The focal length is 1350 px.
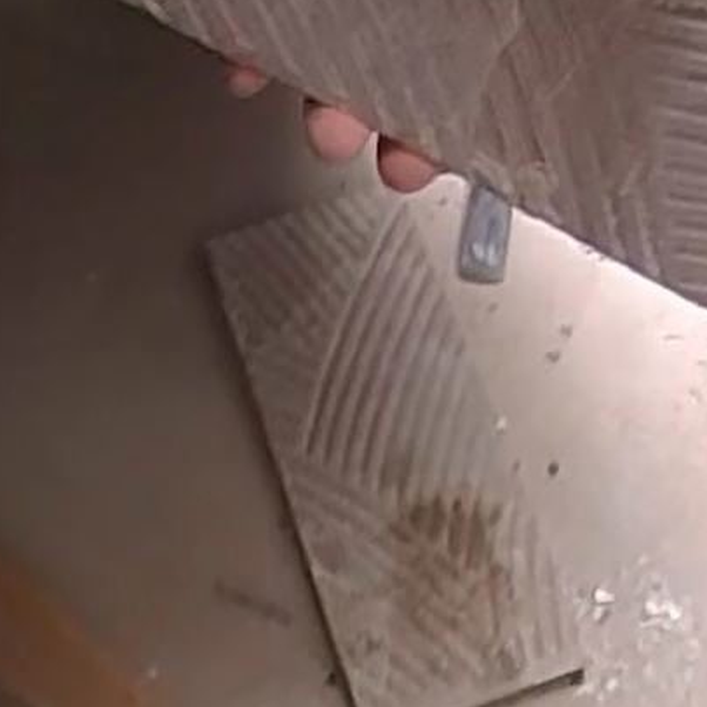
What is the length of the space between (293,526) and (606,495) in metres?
0.135

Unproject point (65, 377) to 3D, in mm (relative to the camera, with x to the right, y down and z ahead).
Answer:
(-125, 10, 585)

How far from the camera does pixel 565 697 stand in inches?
22.31

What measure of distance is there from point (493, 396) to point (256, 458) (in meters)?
0.109

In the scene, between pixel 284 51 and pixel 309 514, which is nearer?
pixel 284 51

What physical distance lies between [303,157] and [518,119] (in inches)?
11.21

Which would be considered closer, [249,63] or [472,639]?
[249,63]

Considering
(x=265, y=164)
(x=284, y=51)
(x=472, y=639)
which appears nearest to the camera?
(x=284, y=51)

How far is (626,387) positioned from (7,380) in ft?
0.890

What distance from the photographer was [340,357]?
0.597 metres

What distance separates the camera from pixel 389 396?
59.3 cm

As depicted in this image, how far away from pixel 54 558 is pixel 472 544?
0.566ft

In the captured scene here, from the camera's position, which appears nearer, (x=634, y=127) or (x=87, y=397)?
(x=634, y=127)

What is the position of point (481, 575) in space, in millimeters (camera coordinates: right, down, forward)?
(53, 90, 571)

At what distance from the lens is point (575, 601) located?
1.886ft

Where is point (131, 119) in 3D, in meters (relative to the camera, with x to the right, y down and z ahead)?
(-0.106, -0.112, 0.635)

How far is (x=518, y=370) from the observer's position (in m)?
0.609

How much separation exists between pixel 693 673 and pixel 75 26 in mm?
408

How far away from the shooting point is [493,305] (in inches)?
24.31

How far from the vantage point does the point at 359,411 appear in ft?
1.938

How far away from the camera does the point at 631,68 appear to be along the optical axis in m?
0.345

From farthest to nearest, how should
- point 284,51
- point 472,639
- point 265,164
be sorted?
point 265,164
point 472,639
point 284,51

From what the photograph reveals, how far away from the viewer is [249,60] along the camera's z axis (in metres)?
0.345
